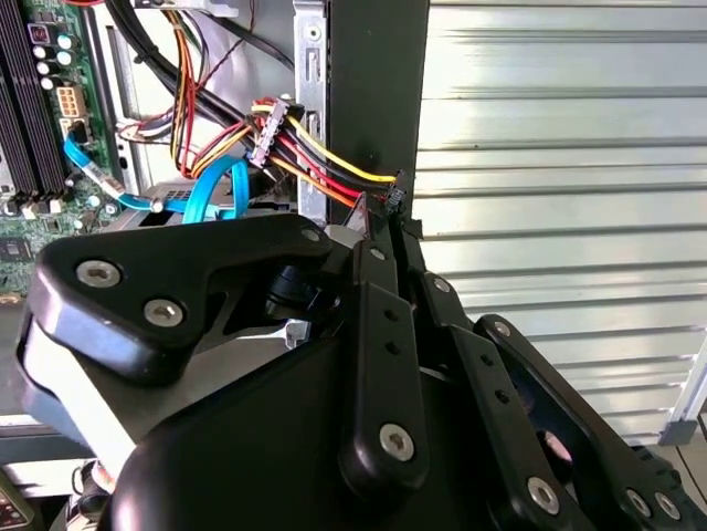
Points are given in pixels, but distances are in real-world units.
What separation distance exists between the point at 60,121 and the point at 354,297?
11.95 inches

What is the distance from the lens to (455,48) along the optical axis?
32.4 cm

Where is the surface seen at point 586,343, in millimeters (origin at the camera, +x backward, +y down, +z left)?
(-465, 86, -251)

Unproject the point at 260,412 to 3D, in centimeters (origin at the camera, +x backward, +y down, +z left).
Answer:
(-6.7, 2.3, 1.4)

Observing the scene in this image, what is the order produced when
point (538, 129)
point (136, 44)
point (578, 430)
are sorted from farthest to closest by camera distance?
point (538, 129), point (136, 44), point (578, 430)

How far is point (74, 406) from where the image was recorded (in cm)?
6.8

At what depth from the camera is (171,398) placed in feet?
0.231

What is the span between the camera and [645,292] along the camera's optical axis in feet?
1.451

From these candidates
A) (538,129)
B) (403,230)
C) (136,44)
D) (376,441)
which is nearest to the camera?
(376,441)

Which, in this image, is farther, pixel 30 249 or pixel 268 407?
pixel 30 249

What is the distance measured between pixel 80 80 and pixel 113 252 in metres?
0.290

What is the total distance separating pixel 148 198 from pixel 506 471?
0.279 m

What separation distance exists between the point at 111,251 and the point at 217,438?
3.9 cm

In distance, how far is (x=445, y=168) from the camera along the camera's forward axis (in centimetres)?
36.7

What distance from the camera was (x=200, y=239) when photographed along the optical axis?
9.0 cm

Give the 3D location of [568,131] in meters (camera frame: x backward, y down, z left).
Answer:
(-0.361, -0.110, -0.180)

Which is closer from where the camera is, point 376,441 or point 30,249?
point 376,441

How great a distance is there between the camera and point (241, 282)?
9.7 cm

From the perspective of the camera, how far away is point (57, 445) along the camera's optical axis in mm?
229

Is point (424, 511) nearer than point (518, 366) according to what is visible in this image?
Yes

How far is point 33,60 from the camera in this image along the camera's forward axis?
28.2cm

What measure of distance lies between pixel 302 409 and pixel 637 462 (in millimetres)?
73

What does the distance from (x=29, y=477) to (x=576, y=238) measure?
62.2 cm
